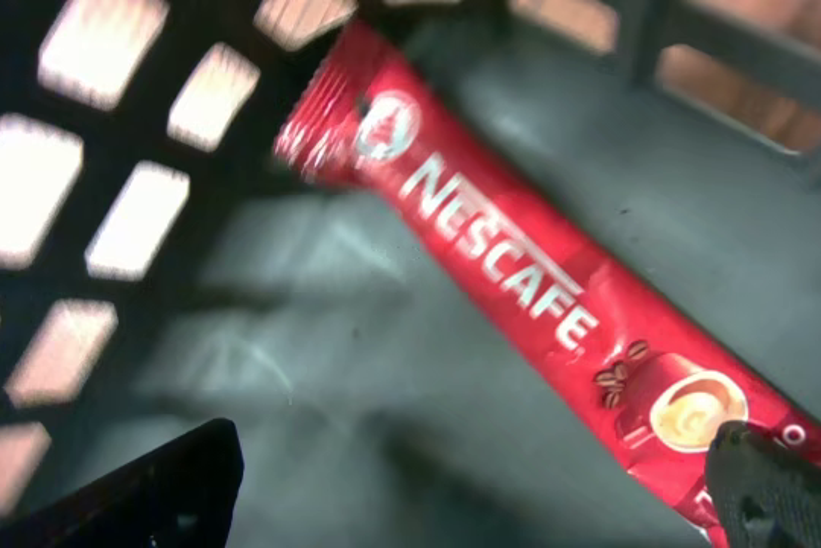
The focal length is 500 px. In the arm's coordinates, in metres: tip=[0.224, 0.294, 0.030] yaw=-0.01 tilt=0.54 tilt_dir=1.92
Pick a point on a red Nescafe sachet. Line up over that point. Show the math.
Red Nescafe sachet: at (513, 289)
Where the gripper would land: (481, 429)
Error right in the image: about 0.008 m
Error up in the image: about 0.031 m
Image right, in the arm's axes = (cos(yaw), sin(yaw)) = (cos(-0.01), sin(-0.01)) = (1.000, -0.010)
Image up, in the arm's axes = (-sin(yaw), cos(yaw)) = (0.010, 1.000)
Move = error right * image right + error up * image up = 0.008 * (1.000, -0.010) + 0.031 * (0.010, 1.000) = (0.008, 0.031) m
New position = tip + move = (0.224, 0.294) + (0.008, 0.031) = (0.232, 0.325) m
Distance to move = sqrt(0.008^2 + 0.031^2) = 0.032 m
Already lined up (within 0.02 m)? 0.032 >= 0.02, so no
